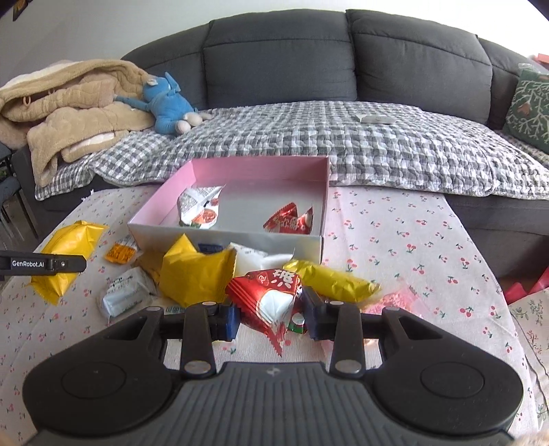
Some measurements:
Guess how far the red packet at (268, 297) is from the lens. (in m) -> The red packet at (268, 297) appears at a camera distance of 0.118 m.
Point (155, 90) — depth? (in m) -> Relative to the camera, point (155, 90) sits at a depth of 0.742 m.
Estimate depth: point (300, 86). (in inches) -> The range from the camera to point (300, 86) is 30.9 in.
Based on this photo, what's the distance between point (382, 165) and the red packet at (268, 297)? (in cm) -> Going straight from point (382, 165) to the red packet at (268, 297) covers 36.2 cm.
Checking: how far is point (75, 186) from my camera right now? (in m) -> The range from the camera to point (75, 186) is 0.570 m.
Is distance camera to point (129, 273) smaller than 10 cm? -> No.
